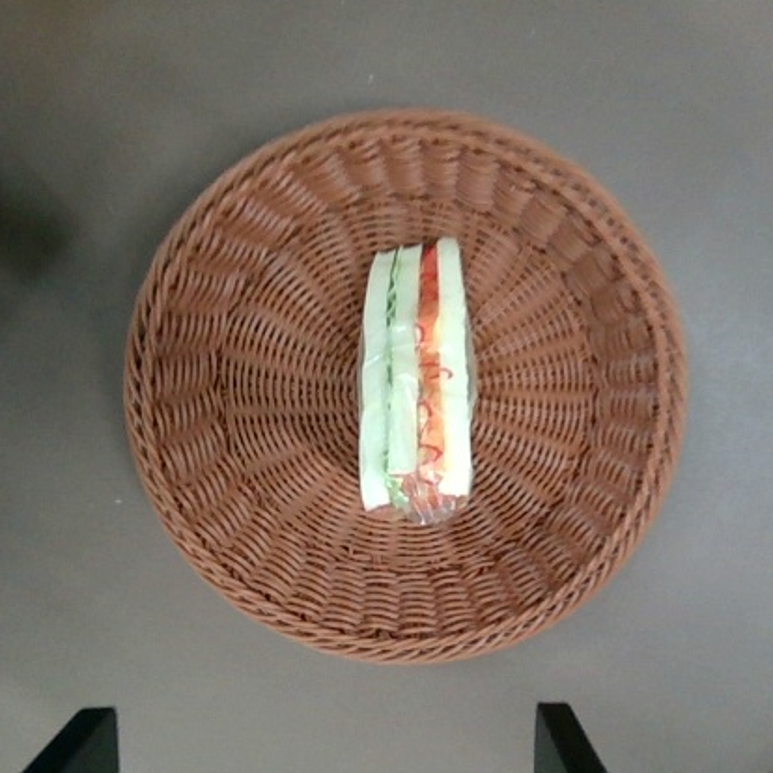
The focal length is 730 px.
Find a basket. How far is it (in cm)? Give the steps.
Position in the image: (241, 536)
Endpoints: (124, 386), (686, 386)
Span in the image = 686 - 124 = 562 px
Actual span ~ 29.4 cm
Distance = focal length * actual span / span in the image = 730 * 29.4 / 562 = 38.2 cm
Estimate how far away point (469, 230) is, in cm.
39.9
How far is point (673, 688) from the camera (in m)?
0.474
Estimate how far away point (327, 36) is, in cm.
39.3
